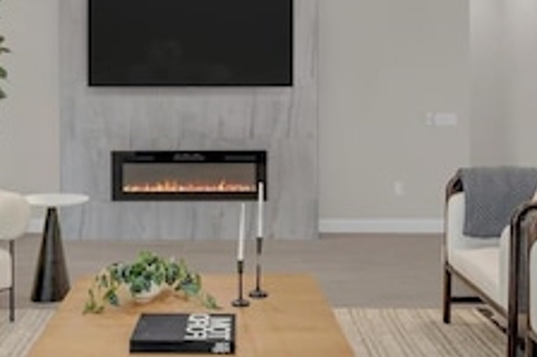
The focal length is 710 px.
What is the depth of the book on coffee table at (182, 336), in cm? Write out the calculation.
Opposite edges: (131, 333), (236, 334)
Real span ≈ 34.9 cm
Span in pixels = √((236 - 131)² + (334 - 333)²) = 105 px
Distance = focal length × real span / span in pixels = 710 × 34.9 / 105 = 236.0 cm
